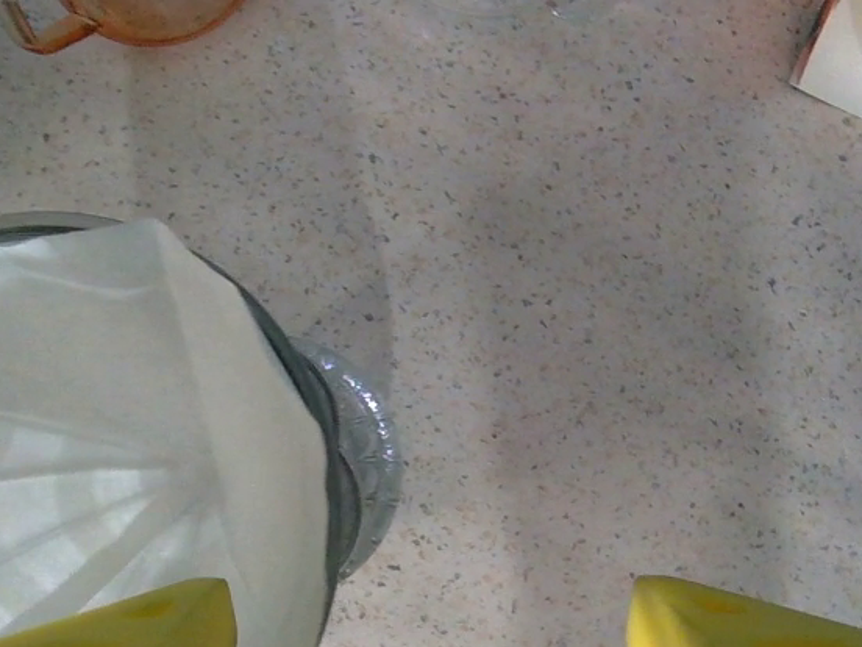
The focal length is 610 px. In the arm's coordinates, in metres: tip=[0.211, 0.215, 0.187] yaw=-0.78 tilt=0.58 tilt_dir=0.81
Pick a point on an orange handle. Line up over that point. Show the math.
Orange handle: pixel (52, 32)
Going straight down, the gripper lands at: (434, 508)
Error right in the picture ~ -0.154 m
Error up in the picture ~ 0.197 m
Picture right, in the arm's axes = (cos(yaw), sin(yaw)) = (cos(-0.78), sin(-0.78)) = (0.711, -0.703)
Picture up, in the arm's axes = (-sin(yaw), cos(yaw)) = (0.703, 0.711)
Move = error right * picture right + error up * picture up = -0.154 * (0.711, -0.703) + 0.197 * (0.703, 0.711) = (0.029, 0.248) m
New position = tip + move = (0.211, 0.215) + (0.029, 0.248) = (0.240, 0.463) m
Distance to move = sqrt(0.029**2 + 0.248**2) = 0.250 m
Lined up already (within 0.02 m)? 0.250 >= 0.02, so no
